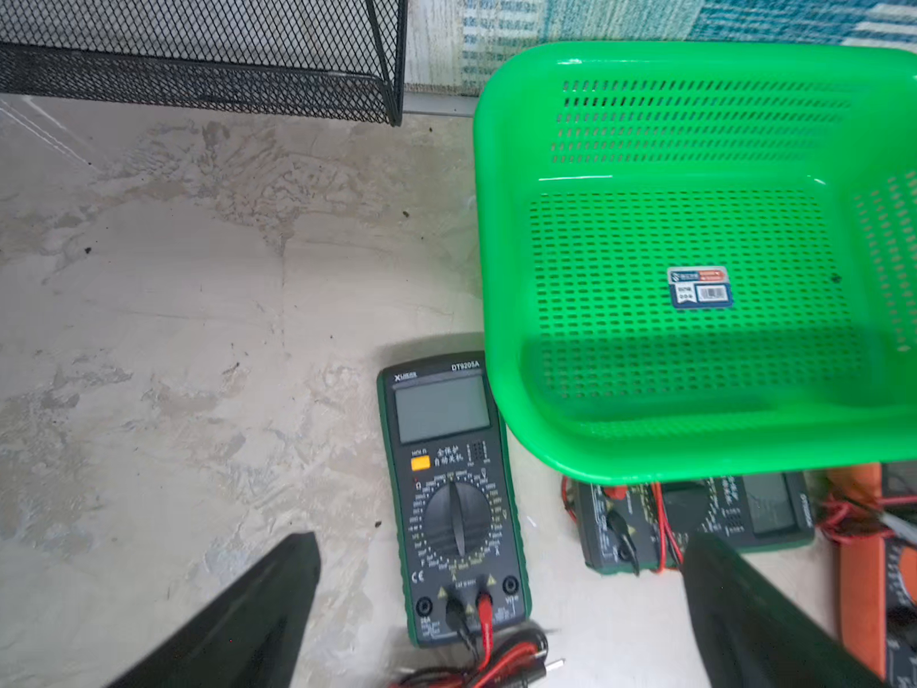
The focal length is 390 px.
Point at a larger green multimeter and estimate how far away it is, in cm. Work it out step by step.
Location: (461, 555)
Opposite edges: (395, 506), (511, 489)
Span in pixels = √((511 − 395)² + (506 − 489)²) = 117 px
Physical span ≈ 7.7 cm
Depth = focal length × physical span ÷ span in pixels = 390 × 7.7 ÷ 117 = 25.7 cm
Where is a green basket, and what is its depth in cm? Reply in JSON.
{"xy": [816, 170], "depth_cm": 35.4}
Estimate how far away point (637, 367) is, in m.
0.304
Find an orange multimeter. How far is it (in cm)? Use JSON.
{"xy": [893, 581], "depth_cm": 25.3}
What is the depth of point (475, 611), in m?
0.241
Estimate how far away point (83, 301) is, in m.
0.280
